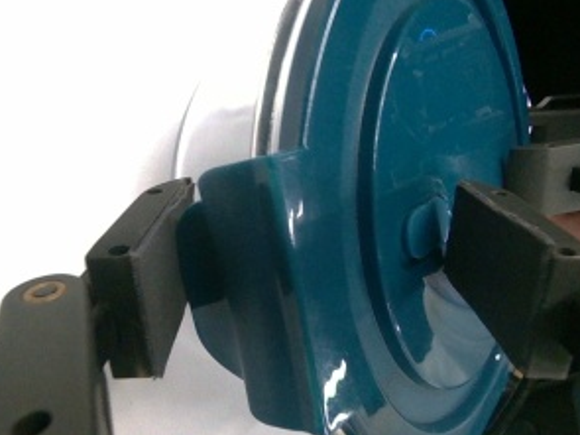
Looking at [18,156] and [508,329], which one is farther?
[18,156]

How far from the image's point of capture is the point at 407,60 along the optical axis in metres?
0.10

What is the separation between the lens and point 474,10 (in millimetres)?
125

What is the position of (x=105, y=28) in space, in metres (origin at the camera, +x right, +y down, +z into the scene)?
(-0.065, -0.066, 0.150)

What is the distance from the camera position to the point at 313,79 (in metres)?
0.08

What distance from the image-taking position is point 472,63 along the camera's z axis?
0.13 metres

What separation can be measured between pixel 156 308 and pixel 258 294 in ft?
0.06

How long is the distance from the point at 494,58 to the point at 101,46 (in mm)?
135

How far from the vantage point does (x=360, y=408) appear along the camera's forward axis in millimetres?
86

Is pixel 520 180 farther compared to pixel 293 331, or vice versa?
pixel 520 180

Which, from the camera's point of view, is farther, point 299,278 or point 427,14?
point 427,14

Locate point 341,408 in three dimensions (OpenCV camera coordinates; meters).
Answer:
(0.010, 0.037, 0.082)

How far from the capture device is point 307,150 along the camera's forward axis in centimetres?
7.8

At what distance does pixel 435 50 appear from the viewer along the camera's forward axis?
0.11m

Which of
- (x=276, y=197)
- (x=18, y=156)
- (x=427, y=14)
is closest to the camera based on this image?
(x=276, y=197)

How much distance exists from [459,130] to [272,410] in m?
0.09

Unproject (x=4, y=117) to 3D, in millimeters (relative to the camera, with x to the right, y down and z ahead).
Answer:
(-82, -29, 123)

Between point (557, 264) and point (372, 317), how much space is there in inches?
1.47

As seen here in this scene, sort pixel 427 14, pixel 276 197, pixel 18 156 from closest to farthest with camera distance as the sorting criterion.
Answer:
pixel 276 197 → pixel 427 14 → pixel 18 156

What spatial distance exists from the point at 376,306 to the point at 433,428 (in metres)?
0.04

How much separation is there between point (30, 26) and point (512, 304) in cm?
15.3

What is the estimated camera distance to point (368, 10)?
87 mm

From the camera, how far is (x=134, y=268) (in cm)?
7.0
